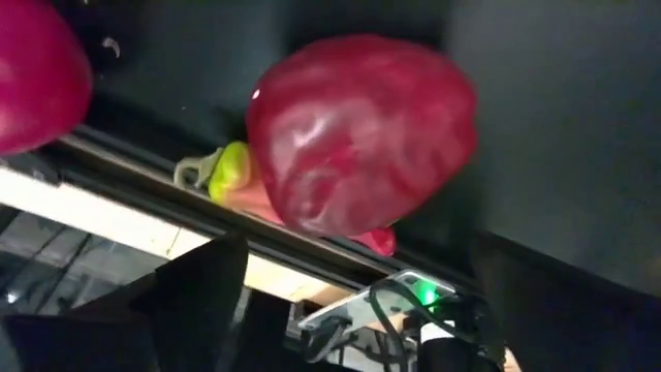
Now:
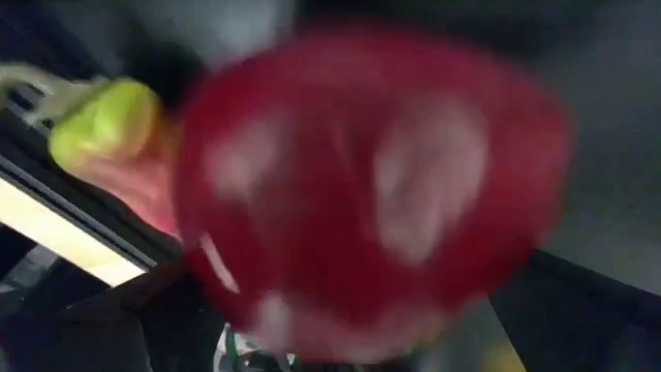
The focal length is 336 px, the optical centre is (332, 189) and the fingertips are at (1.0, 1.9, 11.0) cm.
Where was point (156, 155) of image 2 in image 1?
[256, 176]
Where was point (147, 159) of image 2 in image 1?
[253, 180]
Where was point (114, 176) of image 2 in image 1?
[244, 198]
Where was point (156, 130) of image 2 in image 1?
[252, 163]
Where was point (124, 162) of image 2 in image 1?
[244, 187]
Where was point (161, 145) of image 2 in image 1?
[256, 169]
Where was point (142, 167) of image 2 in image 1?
[253, 186]
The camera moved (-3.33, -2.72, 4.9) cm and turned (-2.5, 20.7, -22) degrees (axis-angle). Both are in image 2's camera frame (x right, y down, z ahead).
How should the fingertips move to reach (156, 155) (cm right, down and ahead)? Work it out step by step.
Same point in image 1: (256, 176)
Lens distortion: small
Corrected for the turn = (256, 176) rotated by (2.5, -20.7, 22) degrees = (129, 100)
Parallax in y = 100 - 155 = -55 px
Pixels from centre = 100 - 189 = -89 px
Depth = (focal length * move down - pixels from centre * move ahead) / parallax = (336 * (-2.72) - (-89) * 4.9) / (-55) = (-913.92 - (-436.1)) / (-55) = -477.82 / (-55) = 8.7 cm
Right of the camera = (x - centre x) * depth / focal length = (156 - 332) * 8.7 / 336 = -4.6 cm
Down from the camera = (y - centre y) * depth / focal length = (155 - 189) * 8.7 / 336 = -0.9 cm
Offset = (right, down, depth) - fingertips = (-4.6, -0.9, 8.7) - (1.0, 1.9, 11.0) = (-5.6, -2.8, -2.3) cm
If I closed now, would that point be between the fingertips? no
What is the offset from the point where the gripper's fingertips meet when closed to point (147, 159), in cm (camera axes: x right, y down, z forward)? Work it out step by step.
Same point in image 1: (253, 180)
Lens distortion: small
Corrected for the turn = (253, 180) rotated by (2.5, -20.7, 22) degrees = (123, 103)
Parallax in y = 103 - 159 = -56 px
Pixels from centre = 103 - 189 = -86 px
Depth = (focal length * move down - pixels from centre * move ahead) / parallax = (336 * (-2.72) - (-86) * 4.9) / (-56) = (-913.92 - (-421.4)) / (-56) = -492.52 / (-56) = 8.8 cm
Right of the camera = (x - centre x) * depth / focal length = (147 - 332) * 8.8 / 336 = -4.8 cm
Down from the camera = (y - centre y) * depth / focal length = (159 - 189) * 8.8 / 336 = -0.8 cm
Offset = (right, down, depth) - fingertips = (-4.8, -0.8, 8.8) - (1.0, 1.9, 11.0) = (-5.8, -2.7, -2.2) cm
If I closed now, would that point be between the fingertips? no
